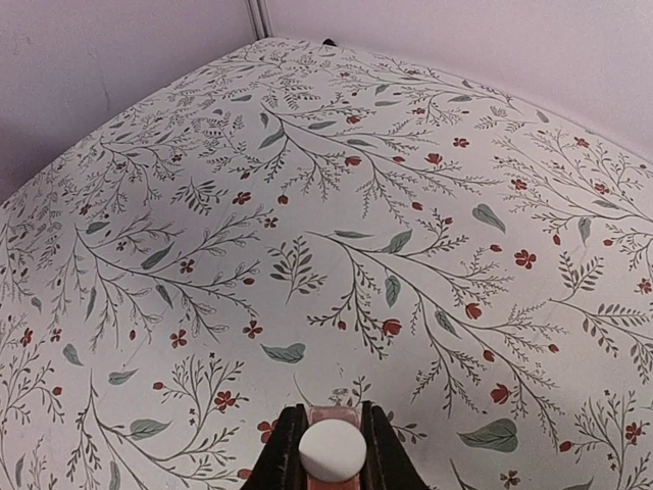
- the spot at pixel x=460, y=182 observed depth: 27.6cm
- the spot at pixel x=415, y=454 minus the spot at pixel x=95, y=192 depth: -19.7cm
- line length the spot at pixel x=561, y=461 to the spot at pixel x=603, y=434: 3.3cm
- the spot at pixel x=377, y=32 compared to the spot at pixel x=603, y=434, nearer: the spot at pixel x=603, y=434
